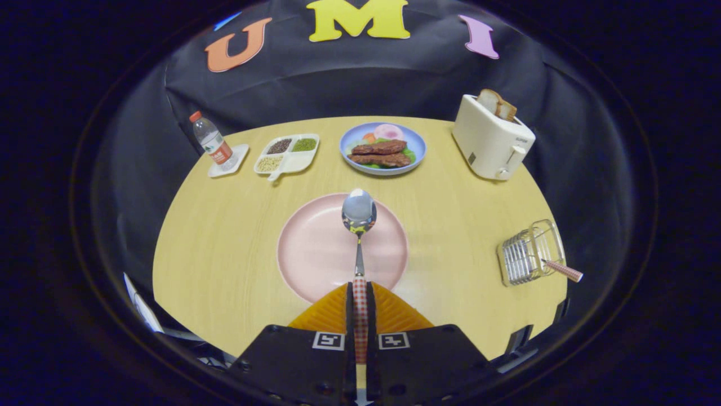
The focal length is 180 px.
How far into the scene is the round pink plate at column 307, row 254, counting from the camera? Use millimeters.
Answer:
274 mm
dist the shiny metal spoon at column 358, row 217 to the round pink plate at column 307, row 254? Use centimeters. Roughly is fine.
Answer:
15 cm
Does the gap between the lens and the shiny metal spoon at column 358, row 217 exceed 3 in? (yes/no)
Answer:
Yes
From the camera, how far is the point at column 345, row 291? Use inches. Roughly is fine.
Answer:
5 in
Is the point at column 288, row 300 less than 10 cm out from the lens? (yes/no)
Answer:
No
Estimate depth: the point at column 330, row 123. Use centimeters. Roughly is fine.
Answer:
53 cm
